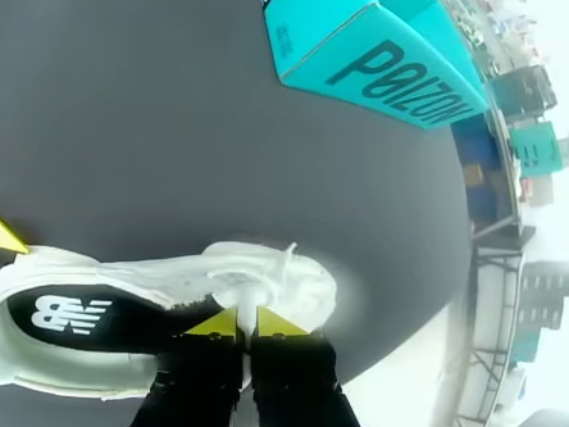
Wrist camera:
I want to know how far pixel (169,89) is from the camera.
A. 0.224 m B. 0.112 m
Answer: A
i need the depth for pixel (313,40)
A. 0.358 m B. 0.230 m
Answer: B
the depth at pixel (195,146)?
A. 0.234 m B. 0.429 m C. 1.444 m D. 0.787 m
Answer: A
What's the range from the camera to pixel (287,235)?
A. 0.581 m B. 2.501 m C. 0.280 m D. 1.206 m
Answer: C
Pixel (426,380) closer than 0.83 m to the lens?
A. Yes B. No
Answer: B
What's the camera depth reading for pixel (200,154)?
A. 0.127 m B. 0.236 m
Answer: B
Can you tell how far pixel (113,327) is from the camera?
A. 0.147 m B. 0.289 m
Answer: A
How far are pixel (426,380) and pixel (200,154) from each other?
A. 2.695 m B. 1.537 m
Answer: A
